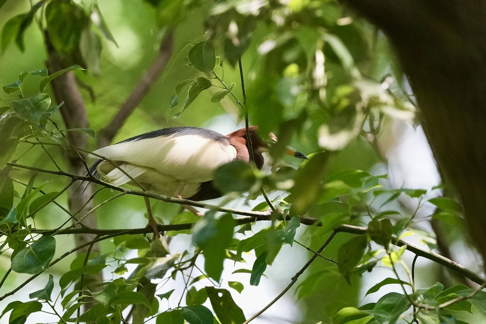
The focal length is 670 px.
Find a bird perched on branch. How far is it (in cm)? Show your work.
Pixel: (177, 161)
Endpoints: (90, 171), (302, 154)
Apparent size = sqrt((302 - 90)^2 + (171 - 154)^2) = 213 px
True size: about 33.0 cm
Distance from the camera = focal length * true size / apparent size = 670 * 33.0 / 213 = 103.8 cm
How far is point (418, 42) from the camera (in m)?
0.530
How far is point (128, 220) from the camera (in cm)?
142.7
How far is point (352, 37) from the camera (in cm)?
55.2
